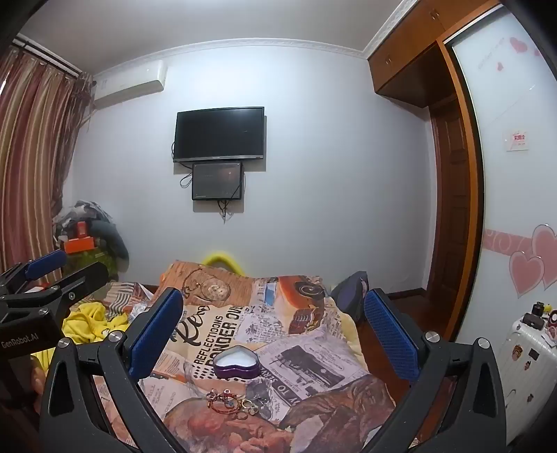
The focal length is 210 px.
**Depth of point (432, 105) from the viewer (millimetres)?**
1484

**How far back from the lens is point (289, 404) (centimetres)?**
29.2

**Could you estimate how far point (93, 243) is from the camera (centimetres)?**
127.4

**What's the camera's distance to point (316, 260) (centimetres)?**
177.9

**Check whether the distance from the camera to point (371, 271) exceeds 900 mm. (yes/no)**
Yes

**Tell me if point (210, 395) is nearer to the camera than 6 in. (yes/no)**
No

